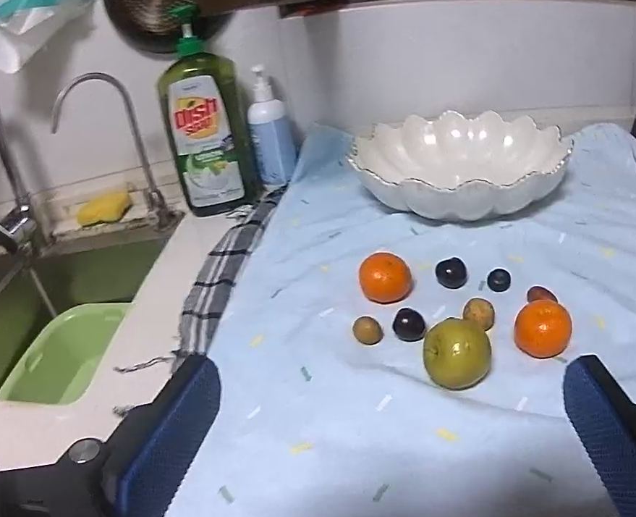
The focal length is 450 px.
Find the distance between the spot at pixel (x=623, y=468) and the spot at pixel (x=43, y=46). Answer in centimetres. 86.2
Find the distance between the spot at pixel (x=69, y=38) and the spot at pixel (x=162, y=414). Answer in centimetres. 75.3
Let me know the depth of the spot at pixel (x=69, y=38). Answer in centimetres. 59.6
What's the distance to the spot at pixel (x=162, y=414) from the camera position (centimetres)? 8.5
Give me the range from the camera to the spot at pixel (x=560, y=149). Answer in centimetres. 48.0
i need the depth for the spot at pixel (x=274, y=108)
Answer in centimetres. 59.7
Q: distance between the spot at pixel (x=274, y=108) and the spot at pixel (x=64, y=65) (centimetres)? 39.8
What depth does the camera see the spot at pixel (x=43, y=46) at (centimetres)? 60.1
